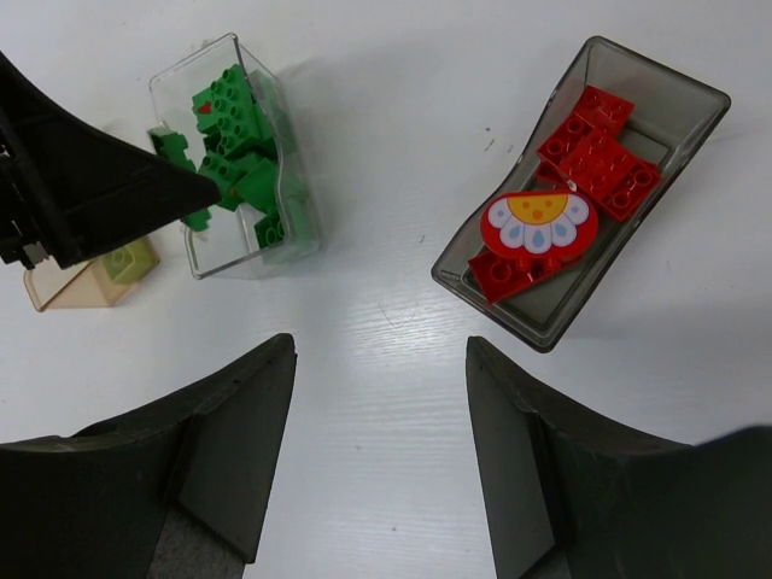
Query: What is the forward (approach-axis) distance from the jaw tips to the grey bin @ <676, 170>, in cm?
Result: 12.3 cm
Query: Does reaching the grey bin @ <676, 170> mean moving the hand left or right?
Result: right
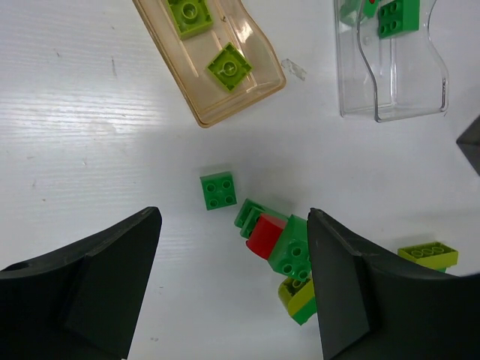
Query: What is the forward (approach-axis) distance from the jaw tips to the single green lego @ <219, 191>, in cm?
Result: 9.8 cm
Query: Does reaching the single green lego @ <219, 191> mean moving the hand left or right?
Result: left
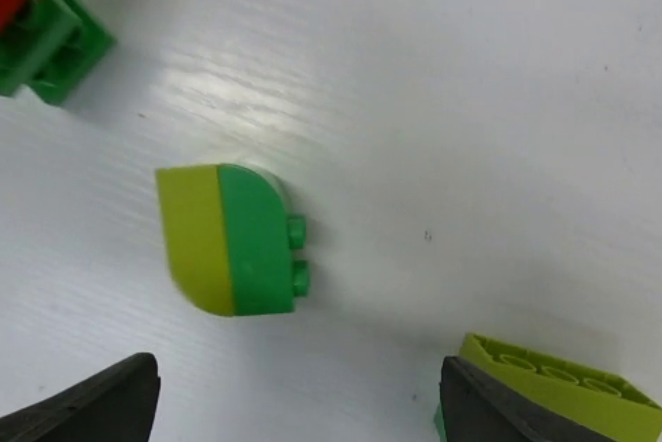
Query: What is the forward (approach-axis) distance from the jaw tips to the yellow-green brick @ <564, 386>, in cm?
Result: 1.1 cm
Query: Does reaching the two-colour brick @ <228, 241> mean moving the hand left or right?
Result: left
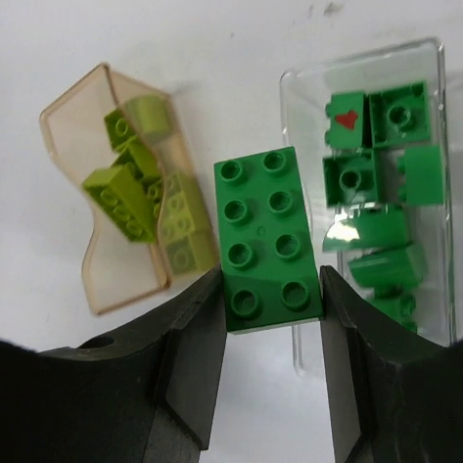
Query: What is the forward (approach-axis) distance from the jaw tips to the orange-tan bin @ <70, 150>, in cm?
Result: 15.5 cm
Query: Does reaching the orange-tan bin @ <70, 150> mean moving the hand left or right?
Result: left
